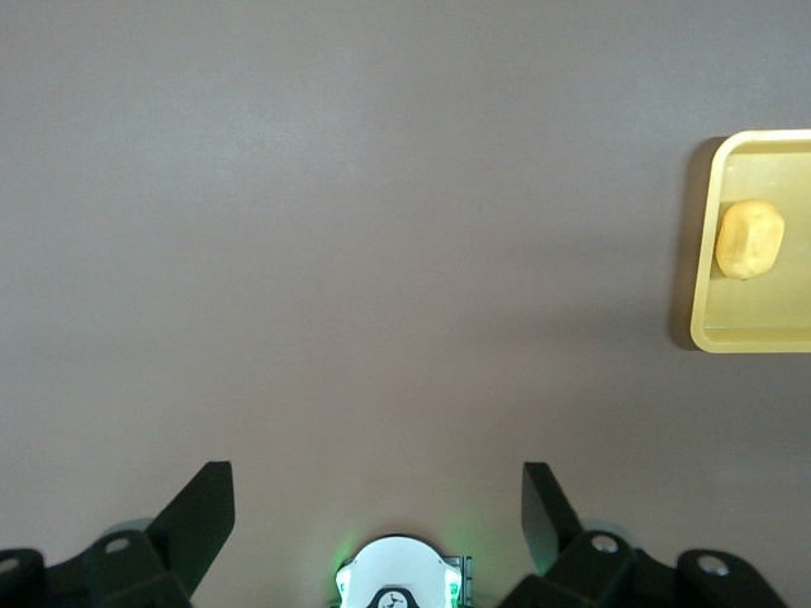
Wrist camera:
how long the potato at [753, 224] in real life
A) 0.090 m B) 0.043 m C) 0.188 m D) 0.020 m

A

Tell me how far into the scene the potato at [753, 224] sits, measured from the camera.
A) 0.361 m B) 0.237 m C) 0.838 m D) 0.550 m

D

